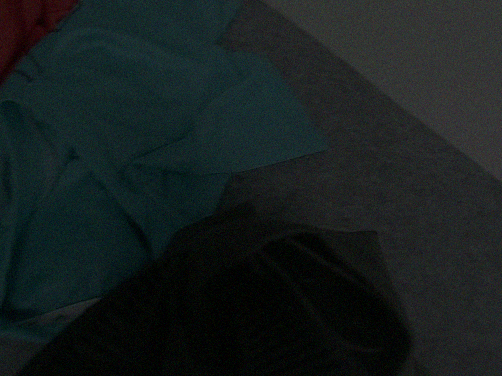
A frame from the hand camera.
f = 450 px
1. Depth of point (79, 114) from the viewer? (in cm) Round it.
Depth: 23 cm.
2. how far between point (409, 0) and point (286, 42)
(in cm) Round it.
It's about 10 cm.
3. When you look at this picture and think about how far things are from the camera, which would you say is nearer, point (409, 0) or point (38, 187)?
Looks like point (38, 187).
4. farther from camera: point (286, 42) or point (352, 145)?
Farther: point (286, 42)
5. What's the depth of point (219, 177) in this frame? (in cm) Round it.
I'd say 26 cm.
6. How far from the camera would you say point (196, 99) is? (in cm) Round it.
I'd say 28 cm.
